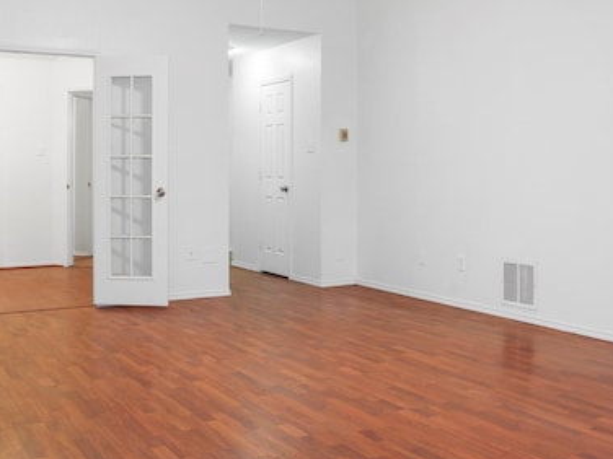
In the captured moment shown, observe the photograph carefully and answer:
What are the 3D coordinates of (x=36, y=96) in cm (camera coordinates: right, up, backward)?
(-343, 169, -874)

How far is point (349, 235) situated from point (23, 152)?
4.33m

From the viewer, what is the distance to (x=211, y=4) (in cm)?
655

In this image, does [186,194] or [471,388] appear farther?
[186,194]

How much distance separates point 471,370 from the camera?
430 centimetres

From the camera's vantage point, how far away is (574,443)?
3156mm

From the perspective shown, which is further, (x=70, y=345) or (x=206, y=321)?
(x=206, y=321)

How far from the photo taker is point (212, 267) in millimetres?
6732

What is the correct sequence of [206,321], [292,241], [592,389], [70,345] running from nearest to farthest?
1. [592,389]
2. [70,345]
3. [206,321]
4. [292,241]

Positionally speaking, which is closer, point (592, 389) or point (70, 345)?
point (592, 389)

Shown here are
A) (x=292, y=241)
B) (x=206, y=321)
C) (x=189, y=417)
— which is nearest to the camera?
(x=189, y=417)

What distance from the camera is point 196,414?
3410mm

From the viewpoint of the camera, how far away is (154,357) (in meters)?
4.46

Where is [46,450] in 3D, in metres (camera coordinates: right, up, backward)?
(-1.08, -0.92, -2.92)

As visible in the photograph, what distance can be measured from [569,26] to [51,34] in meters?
4.12

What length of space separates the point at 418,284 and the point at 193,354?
9.25 ft

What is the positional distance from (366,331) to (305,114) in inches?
117

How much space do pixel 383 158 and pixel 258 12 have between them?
74.6 inches

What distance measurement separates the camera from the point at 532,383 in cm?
406

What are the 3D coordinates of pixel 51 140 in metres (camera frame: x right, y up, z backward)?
(-3.28, 1.14, -8.86)

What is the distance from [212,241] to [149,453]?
3.88 m

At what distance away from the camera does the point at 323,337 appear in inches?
201

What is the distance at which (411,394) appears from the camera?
3.80m
